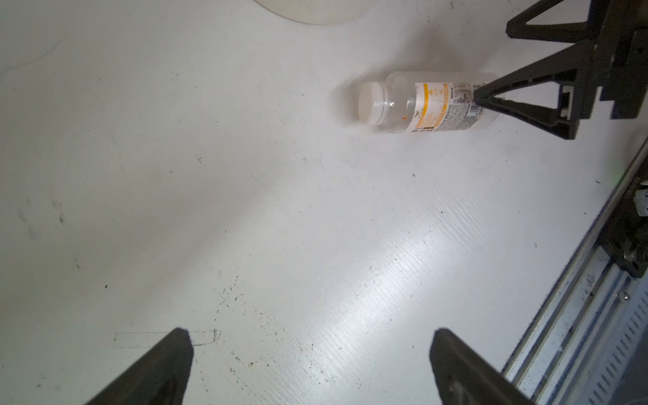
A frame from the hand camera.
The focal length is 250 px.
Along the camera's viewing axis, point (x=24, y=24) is 22.0 centimetres out.
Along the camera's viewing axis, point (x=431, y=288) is 28.5 centimetres out.
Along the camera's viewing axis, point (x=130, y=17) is 24.3 centimetres out.
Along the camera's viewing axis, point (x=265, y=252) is 24.7 centimetres out.
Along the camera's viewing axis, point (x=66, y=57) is 22.5 centimetres out.
